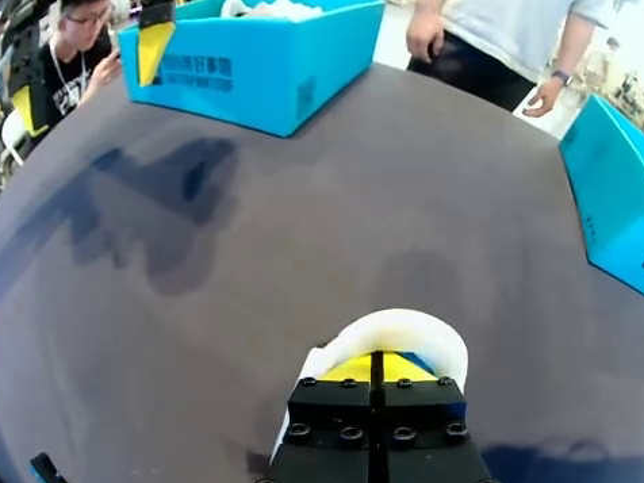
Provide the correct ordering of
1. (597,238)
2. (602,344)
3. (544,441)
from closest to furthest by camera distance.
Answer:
(544,441) < (602,344) < (597,238)

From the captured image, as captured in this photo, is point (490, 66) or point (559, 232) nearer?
point (559, 232)

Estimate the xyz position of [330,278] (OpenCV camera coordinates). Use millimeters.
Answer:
(7, 29, 225)

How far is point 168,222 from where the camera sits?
25.0 centimetres

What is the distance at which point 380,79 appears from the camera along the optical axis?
1.436ft

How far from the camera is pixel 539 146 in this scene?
1.226 ft

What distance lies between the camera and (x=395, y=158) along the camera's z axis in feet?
1.02

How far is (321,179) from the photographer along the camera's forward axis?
0.28 m

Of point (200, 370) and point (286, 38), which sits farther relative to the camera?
point (286, 38)

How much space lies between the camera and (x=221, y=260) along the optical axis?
0.23m

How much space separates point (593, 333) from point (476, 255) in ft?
0.56

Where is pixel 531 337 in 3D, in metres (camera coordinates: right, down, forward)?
(0.182, 0.088, 0.192)

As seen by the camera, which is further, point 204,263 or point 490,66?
point 490,66

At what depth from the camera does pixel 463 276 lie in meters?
0.23

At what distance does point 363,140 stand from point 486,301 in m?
0.23

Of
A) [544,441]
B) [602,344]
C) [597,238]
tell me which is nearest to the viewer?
[544,441]

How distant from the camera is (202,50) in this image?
0.869 ft

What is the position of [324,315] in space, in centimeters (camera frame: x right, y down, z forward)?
(0.0, 5.5, 20.7)

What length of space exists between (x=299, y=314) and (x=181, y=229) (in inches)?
5.45

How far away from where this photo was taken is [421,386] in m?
0.07

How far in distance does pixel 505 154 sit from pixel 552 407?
0.34 m

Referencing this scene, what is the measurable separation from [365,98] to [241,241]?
0.29 m

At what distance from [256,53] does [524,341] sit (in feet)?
1.25
